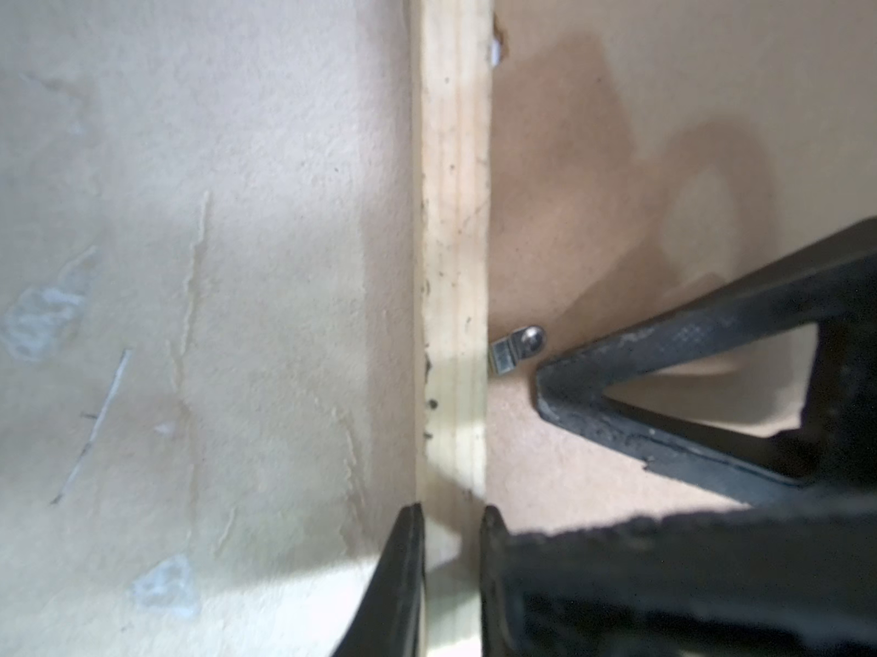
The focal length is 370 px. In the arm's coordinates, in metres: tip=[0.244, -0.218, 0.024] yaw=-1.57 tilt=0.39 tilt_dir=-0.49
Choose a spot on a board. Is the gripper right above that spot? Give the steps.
Board: pixel (855, 84)
Where the gripper would land: (445, 530)
Error right in the picture ≈ 0.127 m
Error up in the picture ≈ 0.114 m
Picture right, in the arm's axes = (cos(yaw), sin(yaw)) = (cos(-1.57), sin(-1.57)) = (0.001, -1.000)
Picture up, in the arm's axes = (-sin(yaw), cos(yaw)) = (1.000, 0.001)
Move = error right × picture right + error up × picture up = 0.127 × (0.001, -1.000) + 0.114 × (1.000, 0.001) = (0.114, -0.127) m
Target = tip + move = (0.244, -0.218) + (0.114, -0.127) = (0.358, -0.345) m
Length of the move = √(0.114² + (-0.127)²) = 0.171 m
Lined up (within 0.02 m)? 0.171 ≥ 0.02, so no
